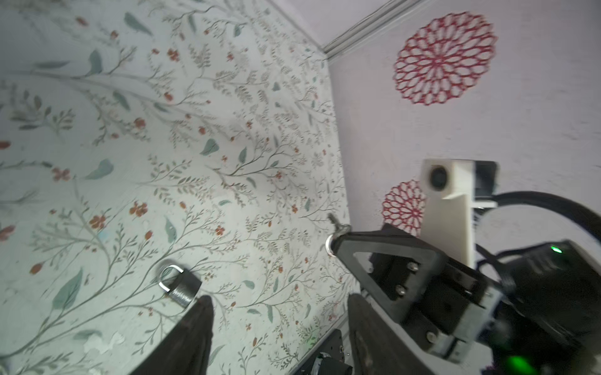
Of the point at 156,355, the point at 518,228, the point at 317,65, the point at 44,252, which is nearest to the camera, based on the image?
the point at 156,355

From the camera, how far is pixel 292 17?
0.576 metres

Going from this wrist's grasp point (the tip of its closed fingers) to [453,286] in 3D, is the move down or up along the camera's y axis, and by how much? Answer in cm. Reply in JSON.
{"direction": "down", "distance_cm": 2.2}

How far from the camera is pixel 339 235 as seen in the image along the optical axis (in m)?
0.174

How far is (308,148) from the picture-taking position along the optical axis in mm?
516

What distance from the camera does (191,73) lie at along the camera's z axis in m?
0.307

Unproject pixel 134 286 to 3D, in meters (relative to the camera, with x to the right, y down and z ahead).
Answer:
(-0.154, 0.099, 0.220)

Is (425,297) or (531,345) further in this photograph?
(531,345)

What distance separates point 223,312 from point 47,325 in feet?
0.560

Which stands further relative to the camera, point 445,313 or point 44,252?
point 44,252

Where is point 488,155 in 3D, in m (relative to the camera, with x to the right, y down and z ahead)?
(0.467, -0.065, 0.475)

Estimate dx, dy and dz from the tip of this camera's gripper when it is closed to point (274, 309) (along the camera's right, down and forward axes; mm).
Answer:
(-13, 146, 263)

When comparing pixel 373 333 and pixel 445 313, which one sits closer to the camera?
pixel 373 333

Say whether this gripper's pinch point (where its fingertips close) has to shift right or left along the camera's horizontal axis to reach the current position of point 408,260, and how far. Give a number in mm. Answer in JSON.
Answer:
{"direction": "right", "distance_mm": 105}

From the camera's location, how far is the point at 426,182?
0.643 feet

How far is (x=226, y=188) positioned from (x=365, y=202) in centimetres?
48.8

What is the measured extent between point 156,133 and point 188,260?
6.02 inches

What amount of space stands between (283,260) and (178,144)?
0.255 meters

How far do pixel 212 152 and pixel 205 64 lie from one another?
133 millimetres

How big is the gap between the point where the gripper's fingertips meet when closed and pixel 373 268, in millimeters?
123

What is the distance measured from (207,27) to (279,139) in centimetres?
21.2

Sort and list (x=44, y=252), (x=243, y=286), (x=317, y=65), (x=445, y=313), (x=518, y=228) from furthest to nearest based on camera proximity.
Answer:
(x=317, y=65) > (x=518, y=228) > (x=243, y=286) > (x=44, y=252) > (x=445, y=313)

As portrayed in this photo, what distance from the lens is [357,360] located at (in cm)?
8.3

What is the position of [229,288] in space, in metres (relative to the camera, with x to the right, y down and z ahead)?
(-0.076, 0.137, 0.301)

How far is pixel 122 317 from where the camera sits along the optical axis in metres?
0.209

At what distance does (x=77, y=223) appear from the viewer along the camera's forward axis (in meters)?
0.195

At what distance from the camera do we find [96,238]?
0.203 m
